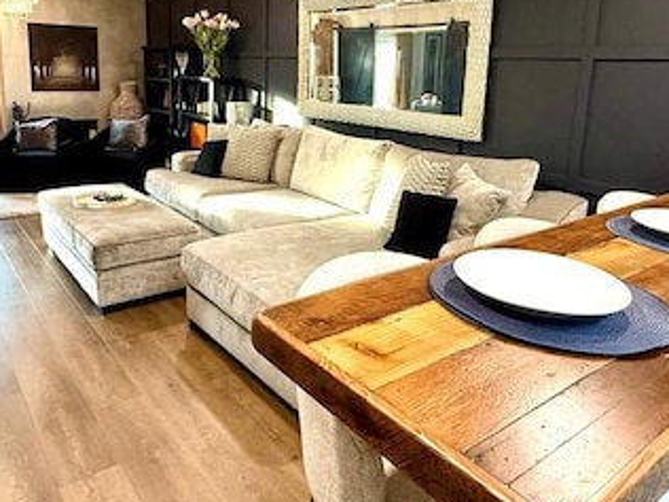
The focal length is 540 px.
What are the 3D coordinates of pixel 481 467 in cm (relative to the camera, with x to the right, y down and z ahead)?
(12, 18, 50)

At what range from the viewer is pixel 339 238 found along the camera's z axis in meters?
2.96

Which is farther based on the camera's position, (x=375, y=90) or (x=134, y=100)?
(x=134, y=100)

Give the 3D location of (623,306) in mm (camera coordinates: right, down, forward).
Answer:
(371, 63, 750)

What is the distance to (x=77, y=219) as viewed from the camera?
3.20 metres

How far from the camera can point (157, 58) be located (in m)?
6.57

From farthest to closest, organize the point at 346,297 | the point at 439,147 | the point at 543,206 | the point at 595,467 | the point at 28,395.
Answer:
the point at 439,147 > the point at 543,206 > the point at 28,395 > the point at 346,297 > the point at 595,467

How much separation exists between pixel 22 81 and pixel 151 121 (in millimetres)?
1754

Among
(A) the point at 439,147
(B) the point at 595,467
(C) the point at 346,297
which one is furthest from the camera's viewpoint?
(A) the point at 439,147

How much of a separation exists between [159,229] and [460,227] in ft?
5.52

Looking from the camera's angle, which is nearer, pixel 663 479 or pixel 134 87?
pixel 663 479

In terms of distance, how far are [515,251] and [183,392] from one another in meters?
1.86

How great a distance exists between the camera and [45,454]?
2.05 m

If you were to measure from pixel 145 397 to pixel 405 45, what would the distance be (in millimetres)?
2637

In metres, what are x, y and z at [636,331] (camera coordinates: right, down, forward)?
(0.38, 0.09, 0.74)

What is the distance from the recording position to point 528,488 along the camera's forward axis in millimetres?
483

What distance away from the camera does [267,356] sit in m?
0.72

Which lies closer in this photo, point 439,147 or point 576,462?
point 576,462

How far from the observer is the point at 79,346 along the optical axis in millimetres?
2731

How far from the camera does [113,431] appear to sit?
2.18m

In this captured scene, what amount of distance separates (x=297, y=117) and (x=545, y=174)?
7.71ft

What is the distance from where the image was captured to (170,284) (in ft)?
10.7

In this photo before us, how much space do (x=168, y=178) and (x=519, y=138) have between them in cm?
269
